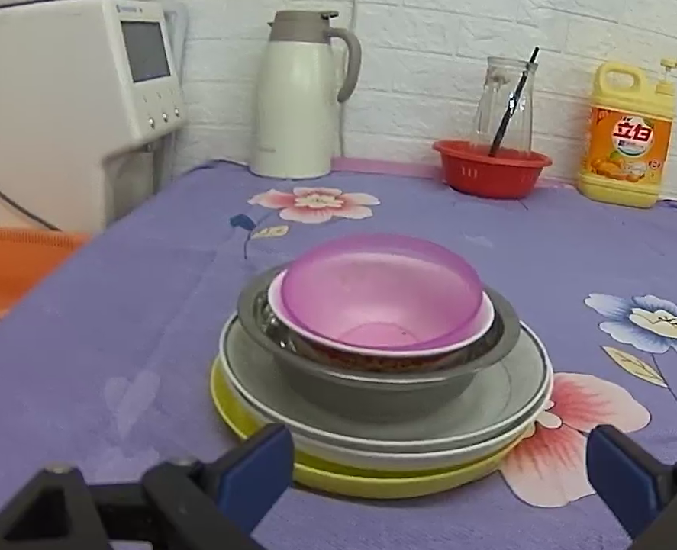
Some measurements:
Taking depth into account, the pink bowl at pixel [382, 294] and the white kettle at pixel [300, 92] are 0.569 m apart.
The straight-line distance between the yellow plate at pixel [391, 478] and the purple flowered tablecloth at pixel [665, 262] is 0.501 m.
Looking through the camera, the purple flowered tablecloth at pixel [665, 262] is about 0.574 m away.
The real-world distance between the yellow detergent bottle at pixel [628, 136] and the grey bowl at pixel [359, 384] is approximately 0.779 m.
